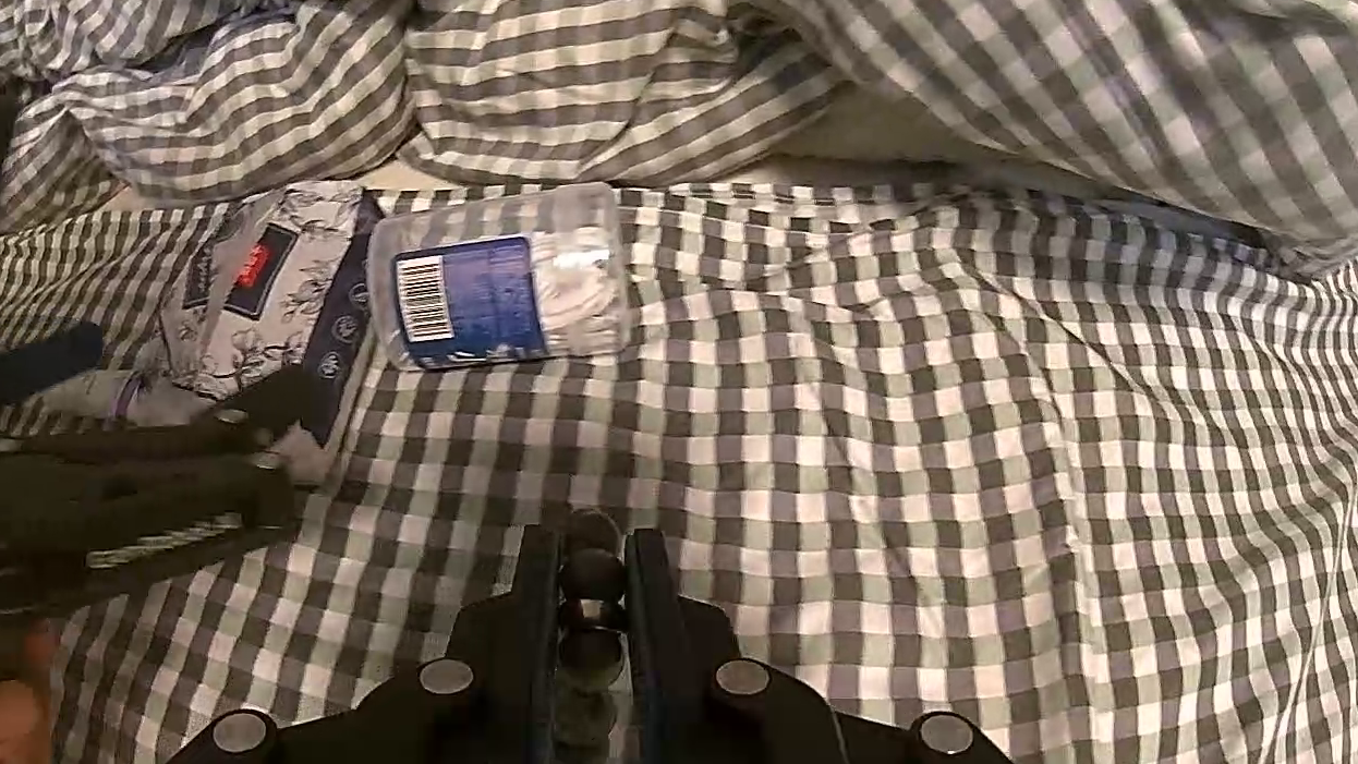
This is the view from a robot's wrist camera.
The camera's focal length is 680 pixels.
Input: Jaw opening for the small bottle, in centimeters?
Output: Somewhere near 5.8 cm.
Input: How long do you think the small bottle is, in centimeters?
Output: I'd say 8.8 cm.
